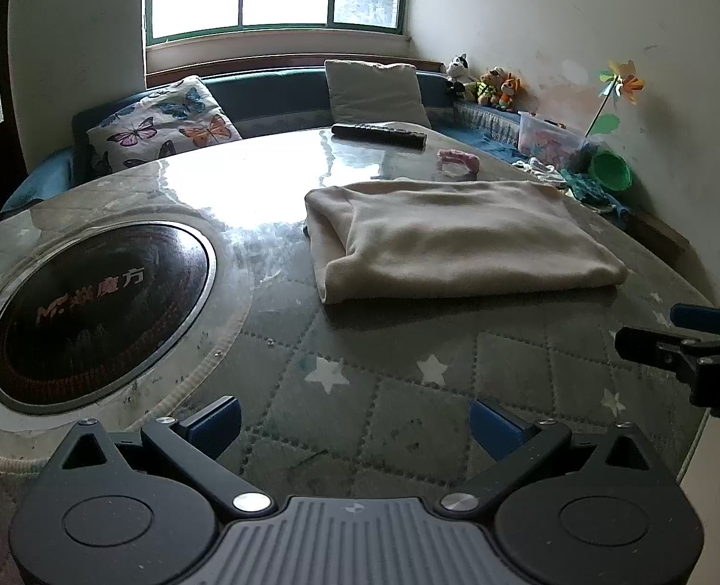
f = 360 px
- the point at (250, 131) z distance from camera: 66.2in
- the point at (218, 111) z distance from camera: 55.2in
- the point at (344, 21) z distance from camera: 89.3in
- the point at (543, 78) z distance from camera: 65.1in
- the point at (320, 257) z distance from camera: 10.4in
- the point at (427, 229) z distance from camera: 10.9in
